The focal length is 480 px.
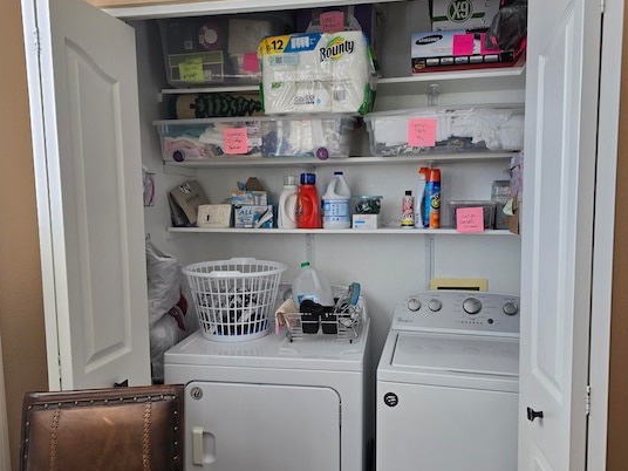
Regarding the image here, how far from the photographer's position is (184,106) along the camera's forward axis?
2230 millimetres

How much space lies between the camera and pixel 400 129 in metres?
1.98

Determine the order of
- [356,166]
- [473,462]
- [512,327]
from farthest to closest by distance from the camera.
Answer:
[356,166] → [512,327] → [473,462]

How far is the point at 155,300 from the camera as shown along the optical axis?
6.56 ft

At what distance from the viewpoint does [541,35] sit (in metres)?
1.26

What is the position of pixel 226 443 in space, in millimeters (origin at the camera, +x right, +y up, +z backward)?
(-332, -794, -1834)

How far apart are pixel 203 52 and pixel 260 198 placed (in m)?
0.69

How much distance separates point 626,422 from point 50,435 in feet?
5.00

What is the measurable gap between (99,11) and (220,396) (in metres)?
1.37

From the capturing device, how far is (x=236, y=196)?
90.3 inches

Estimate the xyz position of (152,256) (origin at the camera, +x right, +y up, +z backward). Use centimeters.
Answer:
(-66, -8, -200)

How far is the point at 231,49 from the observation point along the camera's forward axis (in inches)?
83.0

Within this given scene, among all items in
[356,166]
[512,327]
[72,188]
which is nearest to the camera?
[72,188]

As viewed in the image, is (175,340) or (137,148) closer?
(137,148)

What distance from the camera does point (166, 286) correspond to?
203 centimetres

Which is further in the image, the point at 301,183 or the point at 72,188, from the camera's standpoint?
the point at 301,183

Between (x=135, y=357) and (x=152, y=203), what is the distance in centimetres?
77

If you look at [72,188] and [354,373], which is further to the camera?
[354,373]

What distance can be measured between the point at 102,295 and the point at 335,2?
117 cm

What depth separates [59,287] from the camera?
132 centimetres

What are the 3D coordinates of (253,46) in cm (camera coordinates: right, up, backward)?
(-26, 81, -209)

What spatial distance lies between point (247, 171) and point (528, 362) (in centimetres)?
162

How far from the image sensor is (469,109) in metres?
1.90
